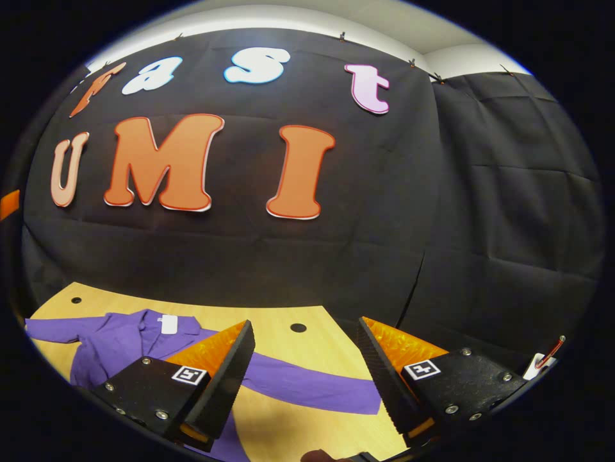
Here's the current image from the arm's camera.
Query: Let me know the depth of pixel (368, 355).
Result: Pixel (368, 355) lies at roughly 10.3 cm from the camera.
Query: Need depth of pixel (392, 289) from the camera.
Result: The distance between the camera and pixel (392, 289) comes out to 83.8 cm.
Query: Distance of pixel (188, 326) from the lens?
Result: Seen from the camera, pixel (188, 326) lies at a depth of 47.8 cm.
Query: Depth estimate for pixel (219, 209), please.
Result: Pixel (219, 209) appears at a camera distance of 52.8 cm.
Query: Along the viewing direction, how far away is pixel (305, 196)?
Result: From the lens, pixel (305, 196) is about 59.1 cm away.
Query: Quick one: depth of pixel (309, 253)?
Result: The picture puts pixel (309, 253) at a depth of 66.8 cm.
